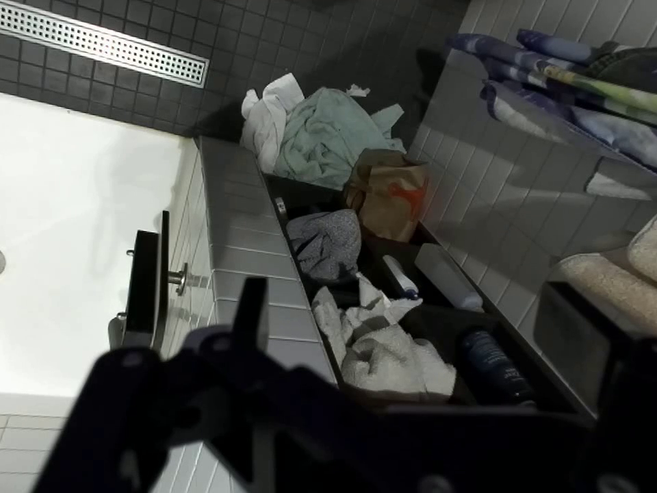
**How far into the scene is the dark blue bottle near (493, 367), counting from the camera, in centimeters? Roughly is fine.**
91

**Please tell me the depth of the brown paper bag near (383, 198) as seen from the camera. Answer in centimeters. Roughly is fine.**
123

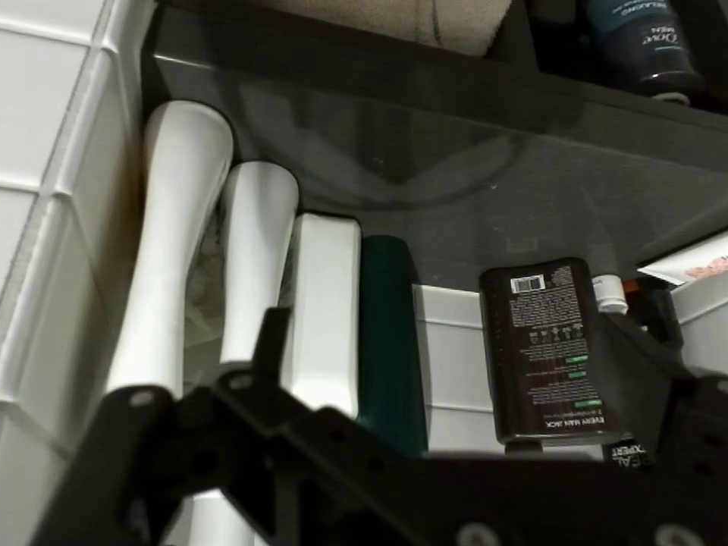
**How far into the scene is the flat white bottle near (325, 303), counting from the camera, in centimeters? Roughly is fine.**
36

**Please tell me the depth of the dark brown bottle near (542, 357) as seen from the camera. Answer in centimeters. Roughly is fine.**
42

